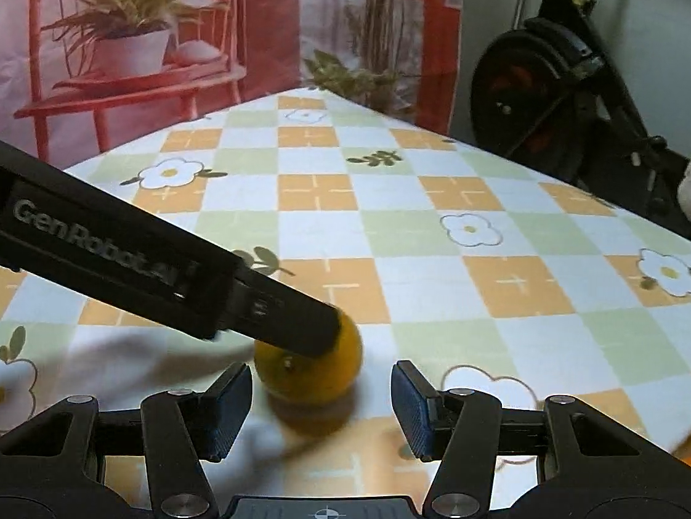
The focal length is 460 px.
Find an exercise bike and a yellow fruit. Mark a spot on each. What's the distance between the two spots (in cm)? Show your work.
Exercise bike: at (552, 103), depth ≈ 97.7 cm
Yellow fruit: at (296, 378), depth ≈ 16.2 cm
Gap in the image plane ≈ 71.4 cm
Depth gap = 97.7 - 16.2 = 81.5 cm
Total distance = √(gap in the image plane² + depth gap²) = √(71.4² + 81.5²) = 108.4 cm
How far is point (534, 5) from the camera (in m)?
1.189
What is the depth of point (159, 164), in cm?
36.8
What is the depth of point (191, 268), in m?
0.090
